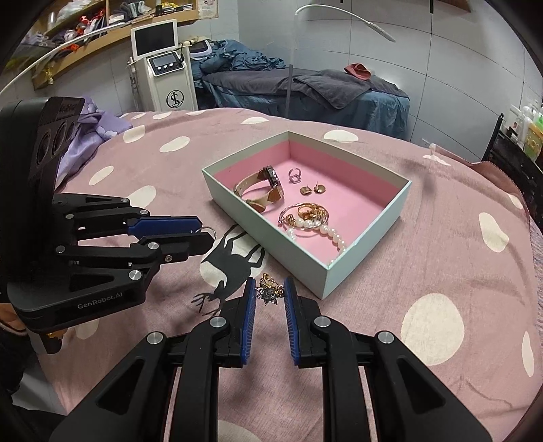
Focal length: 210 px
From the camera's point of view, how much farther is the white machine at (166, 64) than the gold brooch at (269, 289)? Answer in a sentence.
Along the viewing axis, the white machine at (166, 64) lies beyond the gold brooch at (269, 289) by 81.9 cm.
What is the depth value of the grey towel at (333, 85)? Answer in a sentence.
The distance between the lens and the grey towel at (333, 85) is 66.0 cm.
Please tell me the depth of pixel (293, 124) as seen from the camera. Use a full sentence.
The distance from the camera to pixel (293, 124) comes out to 41.3 cm.
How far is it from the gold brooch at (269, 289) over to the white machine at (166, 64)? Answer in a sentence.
Taking depth into account, the gold brooch at (269, 289) and the white machine at (166, 64) are 156.8 cm apart.
